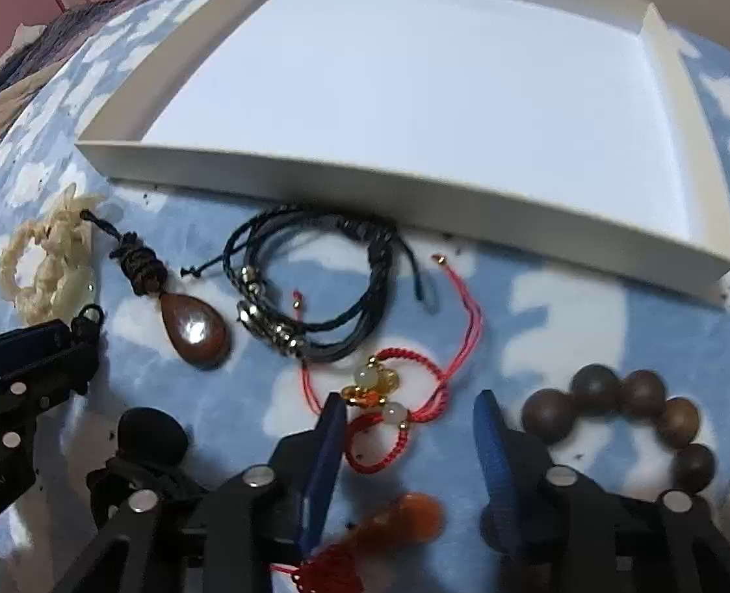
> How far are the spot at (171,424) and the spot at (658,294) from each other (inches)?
~8.0 inches
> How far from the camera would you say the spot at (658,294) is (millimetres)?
I'd estimate 137 millimetres.
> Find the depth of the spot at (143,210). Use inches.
About 7.5 inches from the camera.
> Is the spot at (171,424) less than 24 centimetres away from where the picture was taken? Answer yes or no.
Yes.
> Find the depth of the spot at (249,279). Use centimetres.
Maybe 15.0 centimetres.
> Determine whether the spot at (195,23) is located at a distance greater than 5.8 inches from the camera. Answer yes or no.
Yes.
